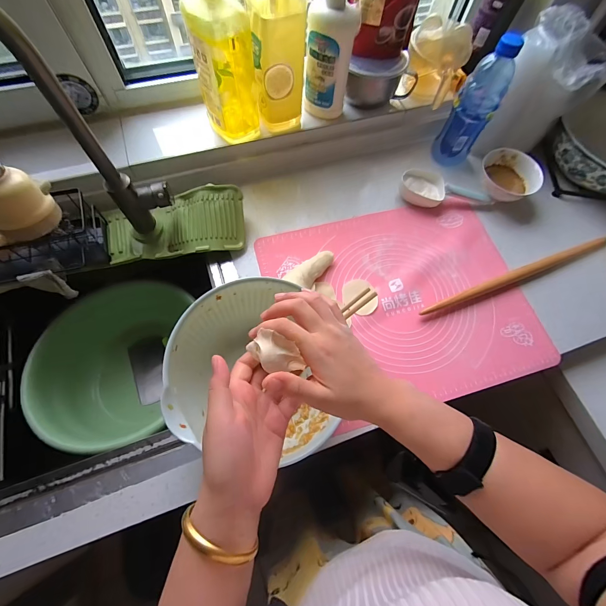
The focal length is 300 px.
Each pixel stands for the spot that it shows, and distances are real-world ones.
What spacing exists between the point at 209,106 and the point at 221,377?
0.54 m

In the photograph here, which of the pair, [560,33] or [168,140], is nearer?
[560,33]

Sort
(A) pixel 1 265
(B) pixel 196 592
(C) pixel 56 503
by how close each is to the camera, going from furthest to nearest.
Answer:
(A) pixel 1 265 → (C) pixel 56 503 → (B) pixel 196 592

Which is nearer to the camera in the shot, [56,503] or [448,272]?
[56,503]

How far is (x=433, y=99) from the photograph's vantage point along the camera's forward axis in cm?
66.2

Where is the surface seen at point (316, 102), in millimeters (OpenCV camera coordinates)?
(28, -417, 630)

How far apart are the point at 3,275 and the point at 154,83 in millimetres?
471

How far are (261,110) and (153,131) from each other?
0.31 metres

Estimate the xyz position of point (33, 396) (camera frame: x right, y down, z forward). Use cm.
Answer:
(-49.7, 17.2, 55.6)

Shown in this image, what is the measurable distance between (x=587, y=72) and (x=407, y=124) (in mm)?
317

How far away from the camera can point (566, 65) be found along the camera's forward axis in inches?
23.03

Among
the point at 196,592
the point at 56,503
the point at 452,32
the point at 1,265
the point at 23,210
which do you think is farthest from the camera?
the point at 452,32

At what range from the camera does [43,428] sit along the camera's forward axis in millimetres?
521

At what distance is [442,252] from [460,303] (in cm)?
11.7

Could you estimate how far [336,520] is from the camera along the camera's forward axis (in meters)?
0.89

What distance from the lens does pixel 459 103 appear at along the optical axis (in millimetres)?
624

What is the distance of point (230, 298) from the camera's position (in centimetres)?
47.1

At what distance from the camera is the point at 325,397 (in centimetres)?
27.2

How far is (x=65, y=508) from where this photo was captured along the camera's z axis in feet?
1.43

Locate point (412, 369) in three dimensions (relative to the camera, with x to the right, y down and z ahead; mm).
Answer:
(196, 118, 538)

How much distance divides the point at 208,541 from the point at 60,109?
1.626 feet

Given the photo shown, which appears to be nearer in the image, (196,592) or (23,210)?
(196,592)

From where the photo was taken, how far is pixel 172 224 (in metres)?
0.60
